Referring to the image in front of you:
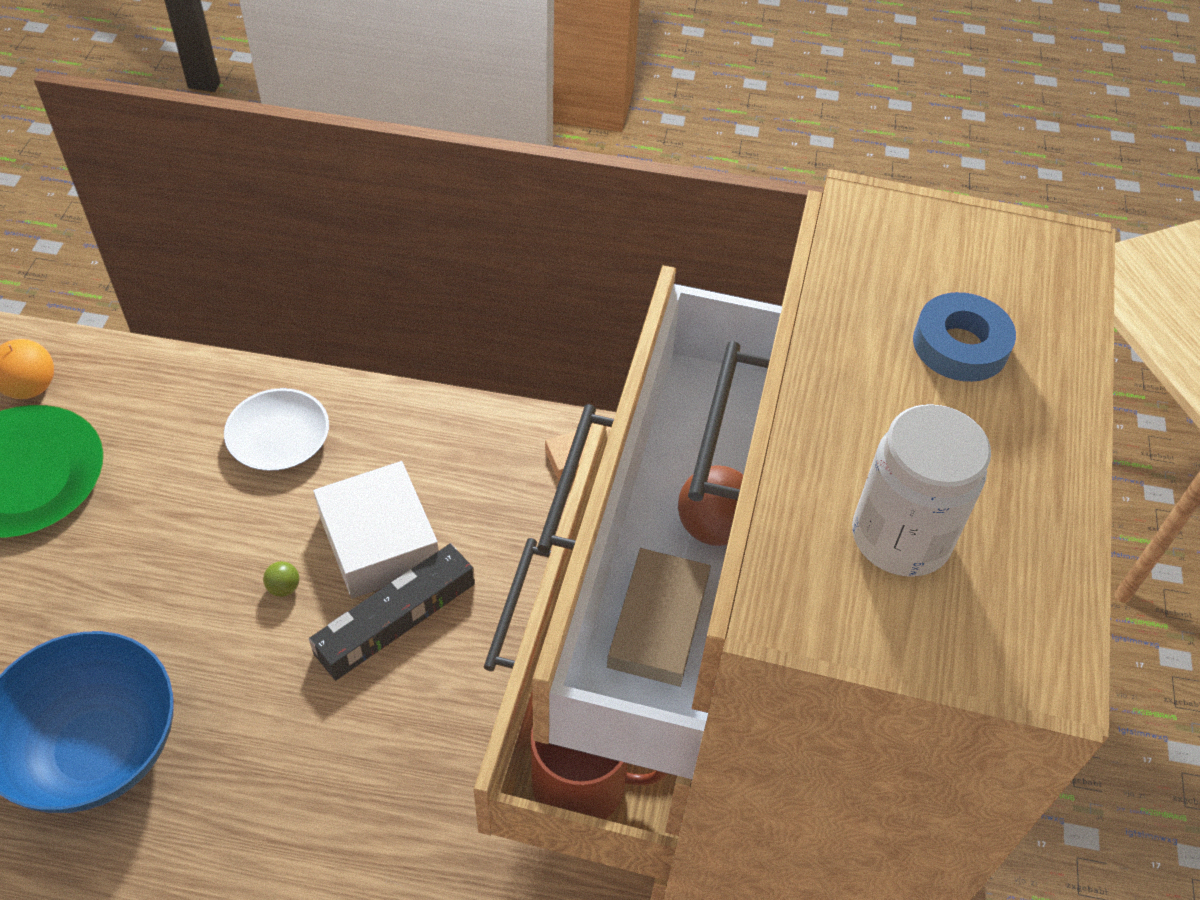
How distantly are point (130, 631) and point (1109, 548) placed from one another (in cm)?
104.4

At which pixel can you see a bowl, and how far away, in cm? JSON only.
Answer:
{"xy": [81, 721], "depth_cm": 134.7}

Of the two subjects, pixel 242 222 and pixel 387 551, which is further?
pixel 242 222

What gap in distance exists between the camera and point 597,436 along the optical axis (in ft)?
4.30

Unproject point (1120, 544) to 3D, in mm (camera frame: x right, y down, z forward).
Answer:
(943, 171, 2321)

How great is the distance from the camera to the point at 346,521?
1.45m

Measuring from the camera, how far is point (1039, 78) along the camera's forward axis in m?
3.13

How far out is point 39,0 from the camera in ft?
10.42

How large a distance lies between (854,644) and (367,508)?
2.644 feet

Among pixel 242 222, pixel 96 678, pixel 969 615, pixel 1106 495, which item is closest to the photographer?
pixel 969 615

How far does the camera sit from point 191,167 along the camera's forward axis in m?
1.79

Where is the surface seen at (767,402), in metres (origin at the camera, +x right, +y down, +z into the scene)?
(0.117, -0.033, 0.896)

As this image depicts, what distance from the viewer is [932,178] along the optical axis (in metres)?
2.90

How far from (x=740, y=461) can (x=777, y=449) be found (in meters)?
0.28

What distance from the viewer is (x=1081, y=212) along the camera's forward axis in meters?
2.85

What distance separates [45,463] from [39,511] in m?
0.07

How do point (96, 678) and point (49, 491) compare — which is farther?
point (49, 491)

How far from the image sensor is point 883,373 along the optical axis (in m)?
0.90
